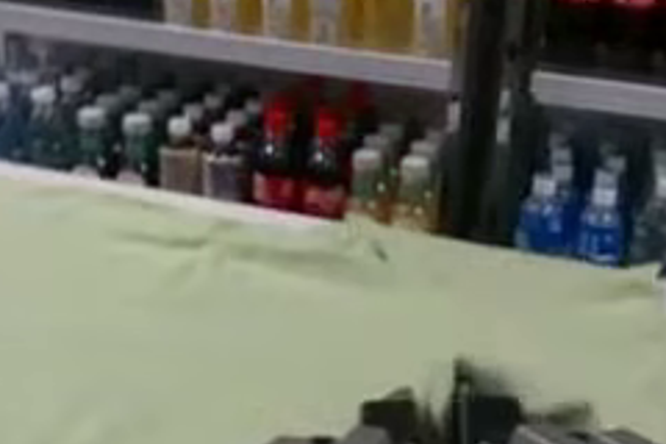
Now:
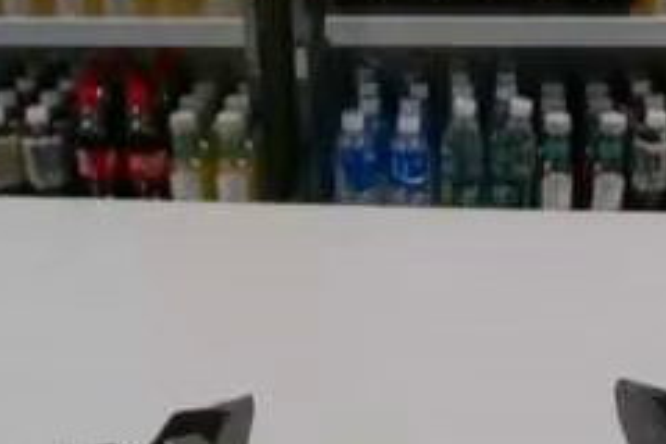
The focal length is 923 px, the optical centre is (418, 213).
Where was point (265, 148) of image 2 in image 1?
[441, 201]
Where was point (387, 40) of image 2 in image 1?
[595, 104]
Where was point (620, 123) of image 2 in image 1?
out of view
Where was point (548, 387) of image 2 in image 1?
out of view
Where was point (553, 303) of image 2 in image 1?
out of view
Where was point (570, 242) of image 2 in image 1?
out of view
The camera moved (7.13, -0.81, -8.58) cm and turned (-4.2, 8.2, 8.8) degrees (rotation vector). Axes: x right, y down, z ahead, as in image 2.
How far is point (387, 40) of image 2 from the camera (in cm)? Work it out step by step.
In image 1: (595, 104)
Lens distortion: small
Corrected for the turn = (595, 104) rotated by (4.2, -8.2, -8.8) degrees = (439, 21)
Shift in x = 439 − 387 = 52 px
Pixels from centre = 439 − 418 = 21 px
Depth = (focal length × move right − pixels from centre × move ahead) ÷ shift = (923 × 7.13 − 21 × (-8.58)) ÷ 52 = (6580.99 − (-180.18)) ÷ 52 = 6761.17 ÷ 52 = 130.0 cm
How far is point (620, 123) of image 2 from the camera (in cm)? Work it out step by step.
In image 1: out of view, so can't triangulate
Estimated depth ≈ 133.7 cm
